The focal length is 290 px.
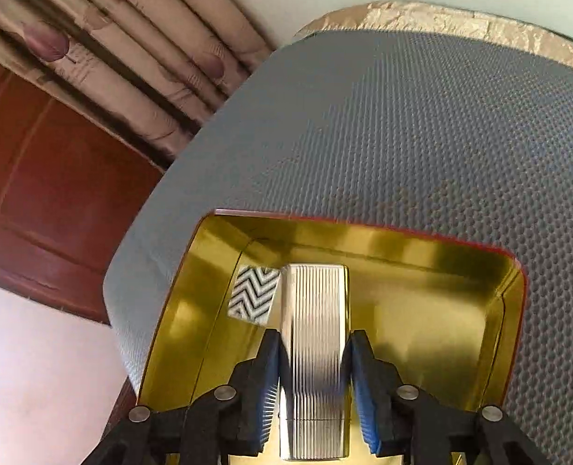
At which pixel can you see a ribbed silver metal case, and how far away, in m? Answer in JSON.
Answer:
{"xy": [314, 321], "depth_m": 0.109}

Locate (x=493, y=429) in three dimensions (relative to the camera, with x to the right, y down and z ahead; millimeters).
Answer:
(51, 49, 46)

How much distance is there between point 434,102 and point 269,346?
248 mm

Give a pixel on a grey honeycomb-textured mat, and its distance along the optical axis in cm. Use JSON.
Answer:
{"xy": [408, 134], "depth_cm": 22.4}

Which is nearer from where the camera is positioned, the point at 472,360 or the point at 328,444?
the point at 328,444

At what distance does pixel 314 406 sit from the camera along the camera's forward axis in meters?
0.096

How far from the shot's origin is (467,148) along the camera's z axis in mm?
186

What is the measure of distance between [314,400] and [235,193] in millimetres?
250

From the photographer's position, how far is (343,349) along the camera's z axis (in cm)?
10.4

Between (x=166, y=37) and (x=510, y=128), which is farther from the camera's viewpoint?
(x=166, y=37)

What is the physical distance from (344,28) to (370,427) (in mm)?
502

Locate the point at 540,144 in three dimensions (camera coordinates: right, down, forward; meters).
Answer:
(0.189, -0.074, 0.150)

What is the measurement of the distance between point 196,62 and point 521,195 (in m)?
0.696

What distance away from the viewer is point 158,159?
0.690m

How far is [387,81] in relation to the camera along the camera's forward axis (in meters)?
0.270

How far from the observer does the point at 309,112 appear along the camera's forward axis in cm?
31.4

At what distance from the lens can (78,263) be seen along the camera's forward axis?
0.702 metres

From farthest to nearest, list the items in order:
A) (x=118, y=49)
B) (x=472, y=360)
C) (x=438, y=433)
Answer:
(x=118, y=49)
(x=472, y=360)
(x=438, y=433)

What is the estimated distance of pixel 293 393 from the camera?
0.323 feet
